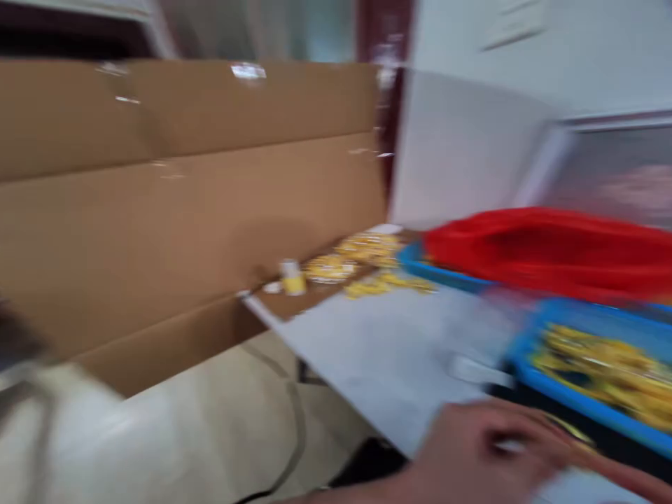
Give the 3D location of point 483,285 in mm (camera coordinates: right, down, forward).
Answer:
(295, 89, 465)

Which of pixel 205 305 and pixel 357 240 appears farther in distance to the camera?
pixel 357 240

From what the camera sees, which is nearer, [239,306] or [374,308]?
[374,308]

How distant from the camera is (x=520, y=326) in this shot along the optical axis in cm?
37.9

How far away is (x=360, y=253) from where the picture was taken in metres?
0.546

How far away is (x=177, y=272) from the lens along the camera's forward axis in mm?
409

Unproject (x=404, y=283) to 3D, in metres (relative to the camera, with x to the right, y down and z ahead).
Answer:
(0.149, 0.092, 0.495)

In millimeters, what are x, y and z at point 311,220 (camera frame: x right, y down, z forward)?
(-67, -113, 595)

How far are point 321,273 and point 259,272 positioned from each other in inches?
5.73

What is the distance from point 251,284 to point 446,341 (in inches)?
15.83

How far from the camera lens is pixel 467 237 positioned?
1.537ft

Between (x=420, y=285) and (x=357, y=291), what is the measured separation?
134mm

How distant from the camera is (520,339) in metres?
0.352

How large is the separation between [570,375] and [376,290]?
0.294 meters

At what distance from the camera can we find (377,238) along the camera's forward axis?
0.542 metres

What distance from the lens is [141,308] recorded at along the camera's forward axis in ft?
1.312

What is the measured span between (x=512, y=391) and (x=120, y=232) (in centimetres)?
64.8

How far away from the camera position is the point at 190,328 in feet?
1.494

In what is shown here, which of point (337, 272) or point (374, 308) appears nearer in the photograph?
point (374, 308)

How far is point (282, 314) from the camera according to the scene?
0.433 m

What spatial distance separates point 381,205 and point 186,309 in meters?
0.681
